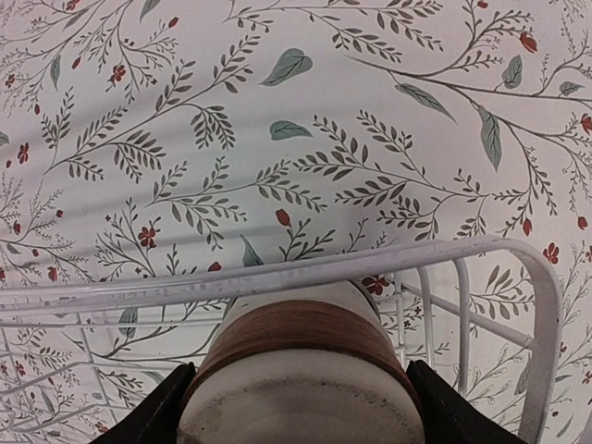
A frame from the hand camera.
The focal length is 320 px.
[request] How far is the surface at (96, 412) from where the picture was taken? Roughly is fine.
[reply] around 19 cm
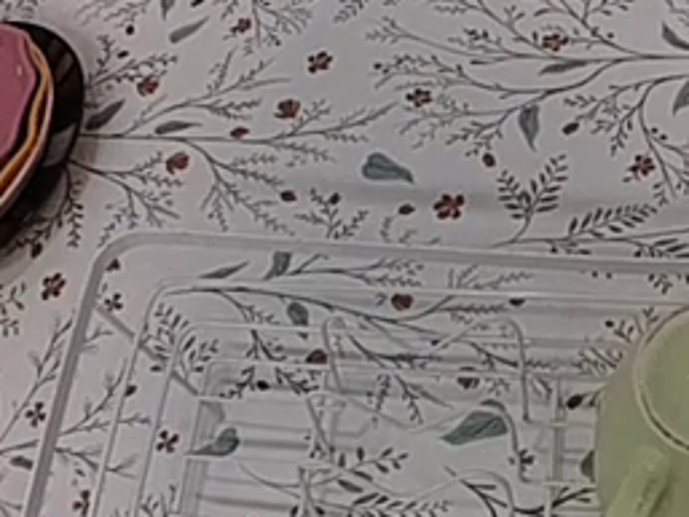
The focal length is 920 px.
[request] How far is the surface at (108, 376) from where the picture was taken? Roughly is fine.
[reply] around 48 cm
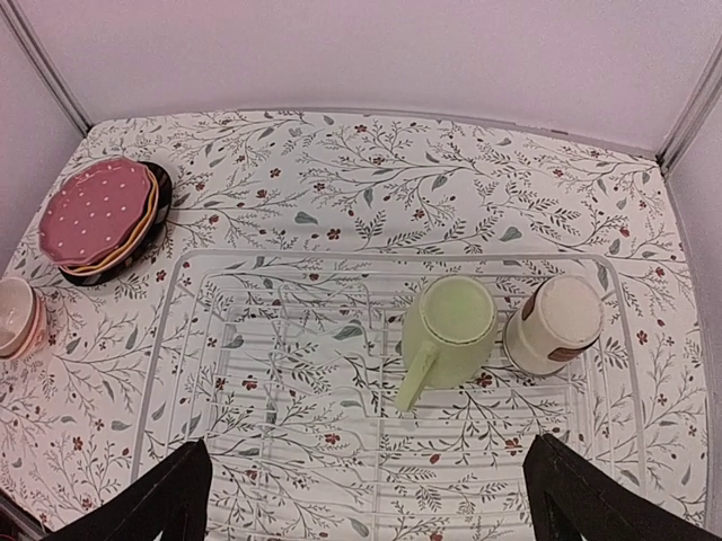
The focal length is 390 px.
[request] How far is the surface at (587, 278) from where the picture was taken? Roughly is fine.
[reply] around 41 cm
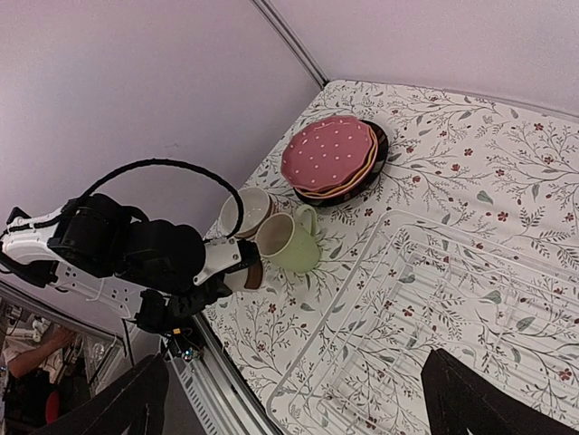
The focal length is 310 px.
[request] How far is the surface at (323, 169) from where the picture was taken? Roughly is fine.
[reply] around 59 cm
